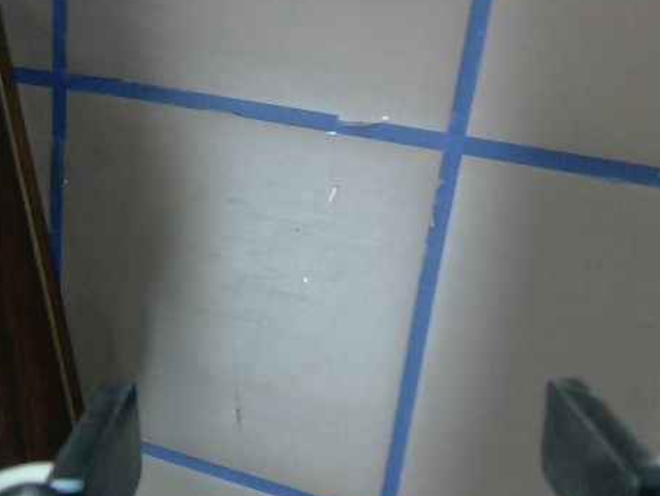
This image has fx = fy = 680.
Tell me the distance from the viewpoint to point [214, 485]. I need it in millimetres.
449 millimetres

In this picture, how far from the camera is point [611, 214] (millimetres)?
345 millimetres

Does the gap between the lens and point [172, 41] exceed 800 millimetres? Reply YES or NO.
NO

